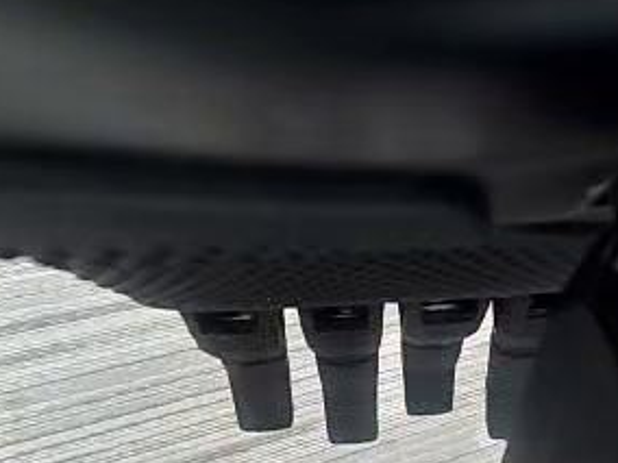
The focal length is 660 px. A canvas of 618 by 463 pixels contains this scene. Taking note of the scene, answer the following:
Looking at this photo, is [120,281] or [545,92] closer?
[545,92]

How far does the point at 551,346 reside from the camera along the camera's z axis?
65 millimetres

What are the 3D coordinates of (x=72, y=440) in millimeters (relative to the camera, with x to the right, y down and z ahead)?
(-196, 175, 561)

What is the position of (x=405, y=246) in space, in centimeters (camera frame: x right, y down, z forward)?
(1.1, 0.2, 7.7)

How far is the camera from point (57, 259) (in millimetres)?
84

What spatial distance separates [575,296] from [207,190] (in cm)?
3.7

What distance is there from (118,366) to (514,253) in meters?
0.557

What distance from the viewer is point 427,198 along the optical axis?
0.213ft

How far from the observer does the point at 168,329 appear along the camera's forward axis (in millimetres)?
605

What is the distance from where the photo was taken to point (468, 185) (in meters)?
0.063

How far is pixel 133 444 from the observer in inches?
22.10

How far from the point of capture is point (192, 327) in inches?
5.16

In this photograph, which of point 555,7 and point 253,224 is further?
point 253,224

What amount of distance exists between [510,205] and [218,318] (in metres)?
0.075

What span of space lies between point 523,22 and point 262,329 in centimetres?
9.6

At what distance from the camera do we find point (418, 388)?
166 millimetres

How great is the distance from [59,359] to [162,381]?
0.085 m

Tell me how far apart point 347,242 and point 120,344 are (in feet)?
1.825

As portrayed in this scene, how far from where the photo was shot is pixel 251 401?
0.552 ft

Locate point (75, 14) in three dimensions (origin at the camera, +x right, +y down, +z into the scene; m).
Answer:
(-0.017, -0.015, 0.055)
